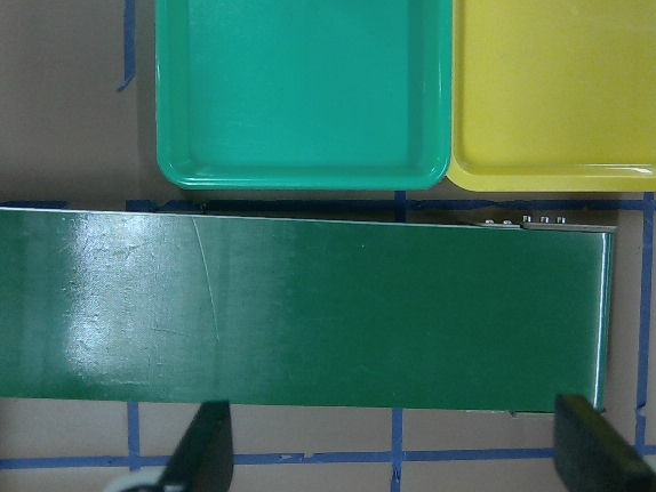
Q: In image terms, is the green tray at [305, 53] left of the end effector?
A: Yes.
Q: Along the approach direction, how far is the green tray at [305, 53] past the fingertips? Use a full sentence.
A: The gripper's remaining advance to be level with the green tray at [305, 53] is 33 centimetres.
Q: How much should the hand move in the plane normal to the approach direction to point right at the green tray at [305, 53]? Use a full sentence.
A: The sideways and vertical offset from the gripper's axis to the green tray at [305, 53] is 5 centimetres left and 17 centimetres up.
